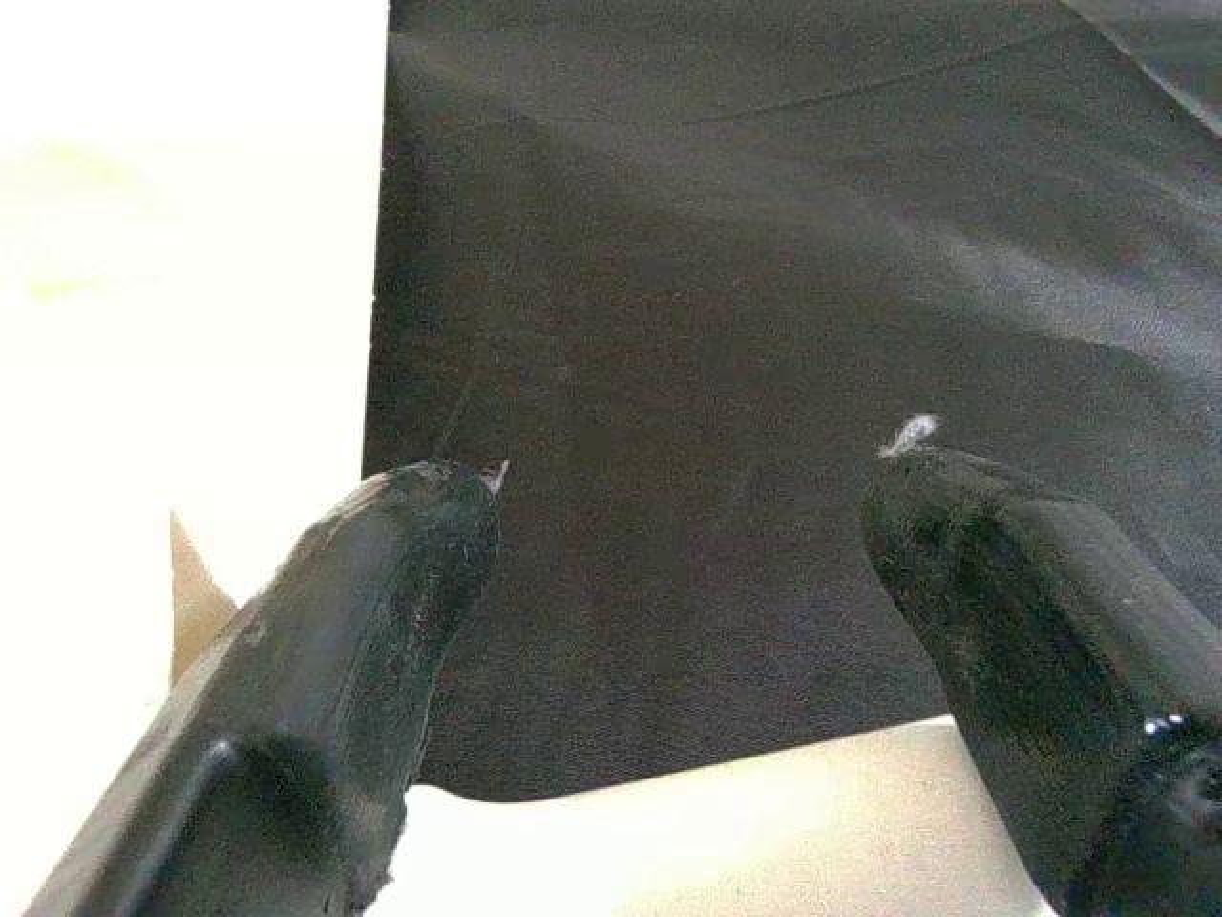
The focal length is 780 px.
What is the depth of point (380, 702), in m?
0.066
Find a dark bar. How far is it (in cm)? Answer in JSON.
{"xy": [256, 801], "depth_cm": 5.6}
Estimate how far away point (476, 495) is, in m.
0.091
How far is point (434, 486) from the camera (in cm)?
8.6
